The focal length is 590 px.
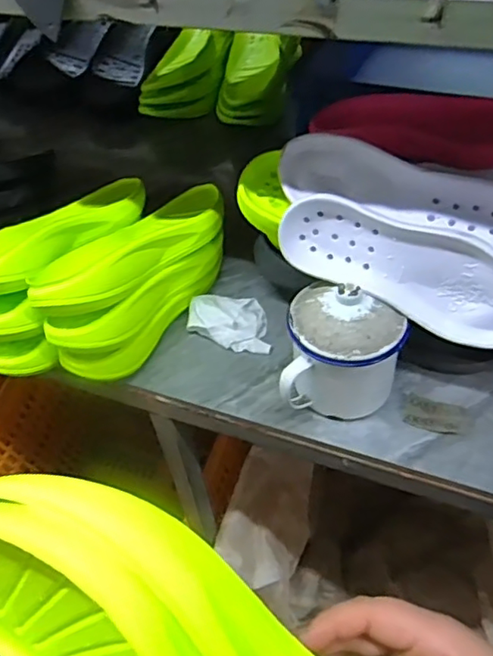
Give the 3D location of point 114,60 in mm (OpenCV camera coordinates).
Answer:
(-247, -500, 1090)

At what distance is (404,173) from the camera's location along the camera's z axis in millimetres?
551

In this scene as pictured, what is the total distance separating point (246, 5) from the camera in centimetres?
40.7

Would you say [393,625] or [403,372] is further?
[403,372]

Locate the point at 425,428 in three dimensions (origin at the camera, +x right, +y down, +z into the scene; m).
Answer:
(0.173, 0.097, 0.573)

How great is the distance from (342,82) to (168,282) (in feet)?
1.098

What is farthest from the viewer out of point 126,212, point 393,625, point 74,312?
point 126,212

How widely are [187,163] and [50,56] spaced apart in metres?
0.347

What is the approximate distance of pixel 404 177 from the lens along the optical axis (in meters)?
0.552

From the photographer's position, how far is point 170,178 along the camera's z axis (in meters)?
1.129

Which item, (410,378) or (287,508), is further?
(287,508)

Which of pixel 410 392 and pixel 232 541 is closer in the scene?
pixel 410 392

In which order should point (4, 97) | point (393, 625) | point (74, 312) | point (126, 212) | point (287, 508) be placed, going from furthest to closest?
point (4, 97) → point (287, 508) → point (126, 212) → point (74, 312) → point (393, 625)

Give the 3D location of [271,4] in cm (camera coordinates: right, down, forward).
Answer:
(1.7, -22.1, 40.0)

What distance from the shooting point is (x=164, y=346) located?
0.671 meters

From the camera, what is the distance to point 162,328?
66.3 cm

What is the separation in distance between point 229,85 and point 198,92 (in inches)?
2.37

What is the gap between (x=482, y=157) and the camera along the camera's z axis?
58.9 centimetres

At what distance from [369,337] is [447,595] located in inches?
32.73

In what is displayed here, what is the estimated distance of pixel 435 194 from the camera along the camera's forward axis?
544mm

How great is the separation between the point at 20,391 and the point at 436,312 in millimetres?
924

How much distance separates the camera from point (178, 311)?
0.685m

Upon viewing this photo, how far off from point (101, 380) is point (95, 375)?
1.3 centimetres
